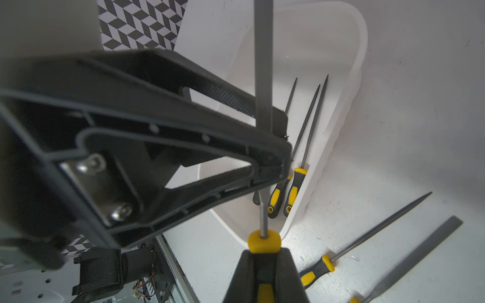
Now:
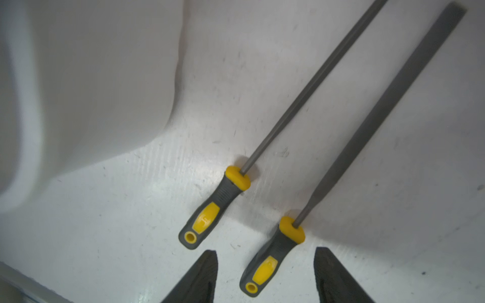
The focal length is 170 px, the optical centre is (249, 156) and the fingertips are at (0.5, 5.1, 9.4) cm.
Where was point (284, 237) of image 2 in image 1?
out of view
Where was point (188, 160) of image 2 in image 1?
[300, 242]
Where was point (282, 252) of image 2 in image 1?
out of view
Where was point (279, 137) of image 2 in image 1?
[354, 248]
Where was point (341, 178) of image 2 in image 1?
[392, 287]
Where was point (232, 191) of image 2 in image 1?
[324, 270]
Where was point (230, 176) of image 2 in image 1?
[324, 261]
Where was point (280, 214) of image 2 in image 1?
[351, 295]
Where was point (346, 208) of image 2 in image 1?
out of view
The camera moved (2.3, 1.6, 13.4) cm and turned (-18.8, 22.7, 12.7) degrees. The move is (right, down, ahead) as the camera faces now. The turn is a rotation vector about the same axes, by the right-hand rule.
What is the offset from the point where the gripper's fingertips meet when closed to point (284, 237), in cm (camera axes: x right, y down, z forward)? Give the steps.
In image 1: out of view, so can't triangulate
Estimated depth ≈ 9.8 cm
Right of the camera ≈ 2.0 cm
Down from the camera ≈ 4.4 cm
From the fingertips = (right, down, depth) − fingertips = (2.0, 4.4, 9.8) − (0.5, 5.1, 9.4) = (1.5, -0.7, 0.4) cm
Is that point where the fingertips would close? maybe
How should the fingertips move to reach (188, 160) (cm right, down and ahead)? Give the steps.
In image 1: (300, 242)
Lens distortion: small
With the camera's turn undone = (300, 242) rotated by (18.8, -22.7, -12.7) degrees = (239, 173)
Shift in x = 239 − 188 = 51 px
Pixels from centre = 239 − 249 = -10 px
Depth = (focal length × move right − pixels from centre × move ahead) / shift = (170 × 2.3 − (-10) × 13.4) / 51 = (391 − (-134)) / 51 = 525 / 51 = 10.3 cm
Right of the camera = (x − centre x) × depth / focal length = (188 − 249) × 10.3 / 170 = -3.7 cm
Down from the camera = (y − centre y) × depth / focal length = (160 − 156) × 10.3 / 170 = 0.2 cm
From the fingertips = (right, down, depth) − fingertips = (-3.7, 0.2, 10.3) − (0.5, 5.1, 9.4) = (-4.2, -4.9, 0.9) cm
Is that point where the fingertips would close? no
